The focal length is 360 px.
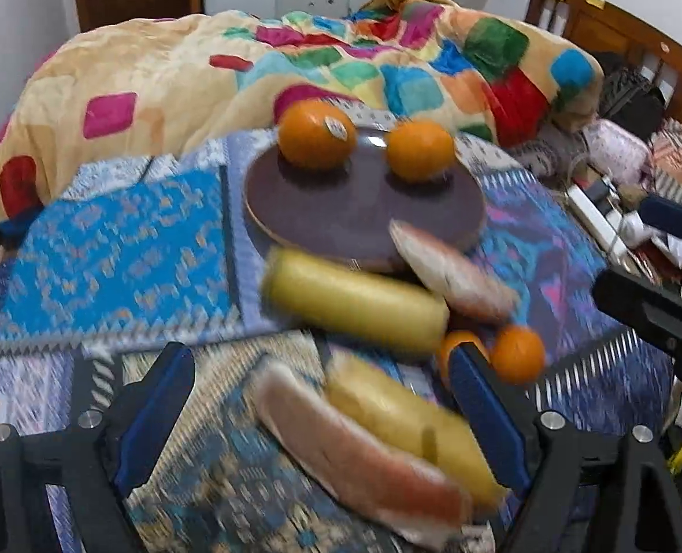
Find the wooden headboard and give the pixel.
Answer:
(638,46)

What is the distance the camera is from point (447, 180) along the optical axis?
295 mm

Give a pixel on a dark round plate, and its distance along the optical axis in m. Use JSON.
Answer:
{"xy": [314, 201], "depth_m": 0.273}

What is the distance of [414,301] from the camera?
189 millimetres

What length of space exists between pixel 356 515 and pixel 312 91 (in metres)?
0.46

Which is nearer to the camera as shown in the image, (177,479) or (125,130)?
(177,479)

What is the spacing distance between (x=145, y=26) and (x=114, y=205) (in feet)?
2.40

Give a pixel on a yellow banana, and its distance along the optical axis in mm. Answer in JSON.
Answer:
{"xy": [355, 302], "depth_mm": 191}

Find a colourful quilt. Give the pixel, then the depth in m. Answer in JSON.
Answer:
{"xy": [262, 69], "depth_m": 0.453}

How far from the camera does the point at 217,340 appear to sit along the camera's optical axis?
0.650 feet

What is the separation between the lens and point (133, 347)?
0.615ft

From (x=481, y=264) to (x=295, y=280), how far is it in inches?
5.61

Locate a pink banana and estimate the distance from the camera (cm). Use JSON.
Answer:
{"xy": [453, 271], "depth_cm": 18.6}

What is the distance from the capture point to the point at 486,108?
550 millimetres

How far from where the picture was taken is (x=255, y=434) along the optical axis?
16.6cm

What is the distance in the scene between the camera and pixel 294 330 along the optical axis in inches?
8.16

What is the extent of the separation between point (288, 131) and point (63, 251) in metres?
0.21

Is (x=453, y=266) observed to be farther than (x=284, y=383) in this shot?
Yes

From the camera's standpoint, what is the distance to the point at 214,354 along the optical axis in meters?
0.19

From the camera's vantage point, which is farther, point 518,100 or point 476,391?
point 518,100

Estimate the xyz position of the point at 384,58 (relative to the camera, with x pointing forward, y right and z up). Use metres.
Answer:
(0.573, 0.087, 0.407)

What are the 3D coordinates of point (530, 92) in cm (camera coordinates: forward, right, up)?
(53.2, 36.4, 33.7)
